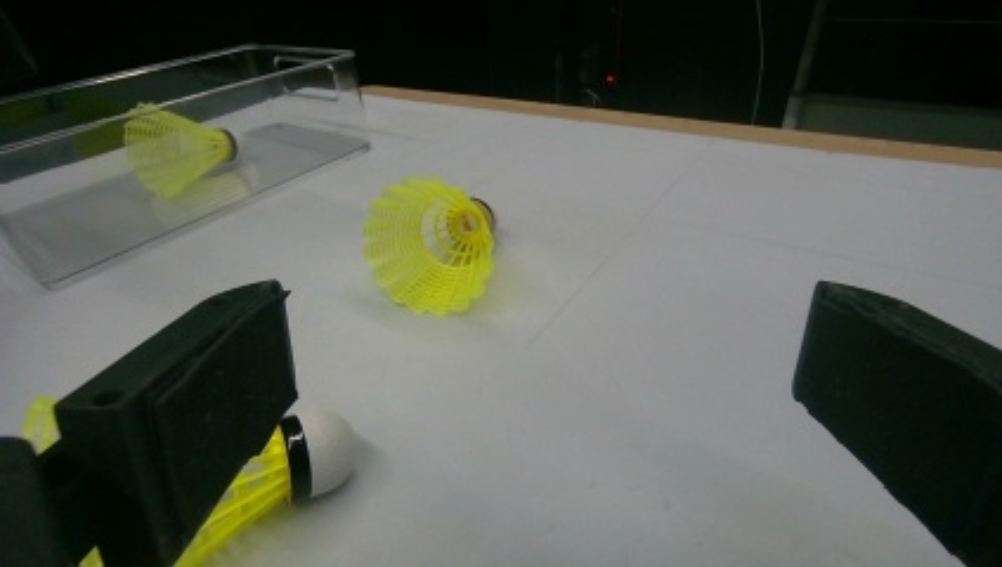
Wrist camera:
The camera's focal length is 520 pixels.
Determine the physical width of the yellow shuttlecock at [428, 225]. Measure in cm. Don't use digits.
six centimetres
